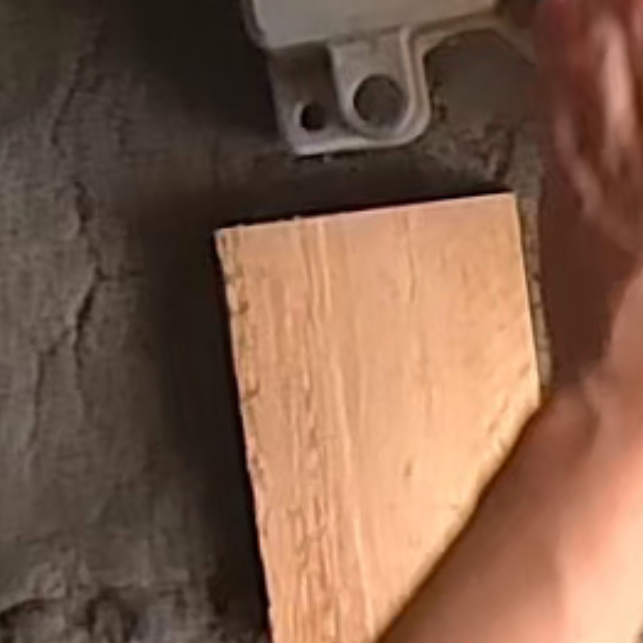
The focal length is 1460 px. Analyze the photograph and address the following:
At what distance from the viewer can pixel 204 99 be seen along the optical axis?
1.854 ft

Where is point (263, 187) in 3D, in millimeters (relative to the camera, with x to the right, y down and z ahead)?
(-22, -51, 560)

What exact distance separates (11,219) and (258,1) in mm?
162

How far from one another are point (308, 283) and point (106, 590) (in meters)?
0.15

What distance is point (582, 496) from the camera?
1.226 feet

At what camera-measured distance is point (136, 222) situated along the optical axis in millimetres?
575

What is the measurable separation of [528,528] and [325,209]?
203 millimetres

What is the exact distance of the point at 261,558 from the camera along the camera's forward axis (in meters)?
0.57

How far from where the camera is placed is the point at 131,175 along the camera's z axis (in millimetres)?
572

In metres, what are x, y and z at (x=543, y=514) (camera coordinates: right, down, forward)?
(0.057, 0.049, 0.374)

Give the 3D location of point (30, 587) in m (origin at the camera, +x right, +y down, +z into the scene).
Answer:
(-0.114, 0.105, 0.604)

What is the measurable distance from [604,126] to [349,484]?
203mm

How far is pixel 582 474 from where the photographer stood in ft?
1.24

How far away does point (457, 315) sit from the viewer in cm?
55.0

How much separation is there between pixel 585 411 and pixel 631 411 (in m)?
0.01

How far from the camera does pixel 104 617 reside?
0.60 metres

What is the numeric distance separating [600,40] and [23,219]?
0.26m

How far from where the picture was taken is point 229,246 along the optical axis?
550 mm
